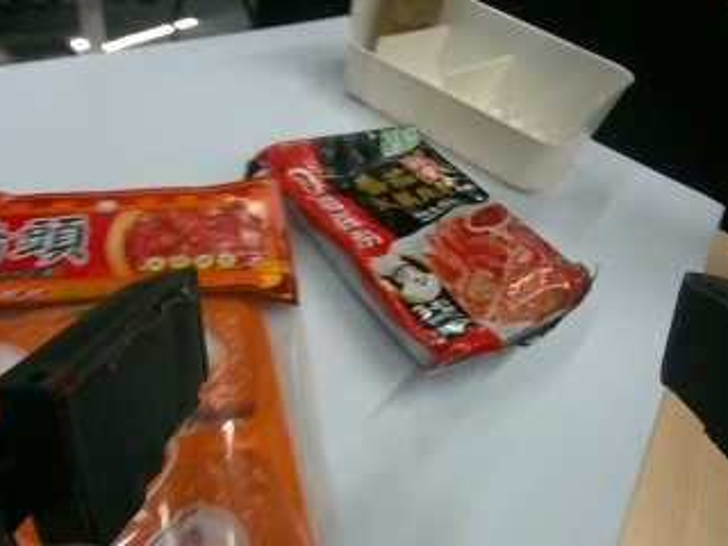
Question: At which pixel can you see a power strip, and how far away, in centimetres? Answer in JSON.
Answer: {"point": null, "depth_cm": null}

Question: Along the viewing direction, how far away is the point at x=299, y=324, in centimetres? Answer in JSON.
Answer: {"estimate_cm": 25.5}

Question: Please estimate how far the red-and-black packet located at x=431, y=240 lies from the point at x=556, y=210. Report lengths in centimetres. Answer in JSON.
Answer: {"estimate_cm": 16.2}

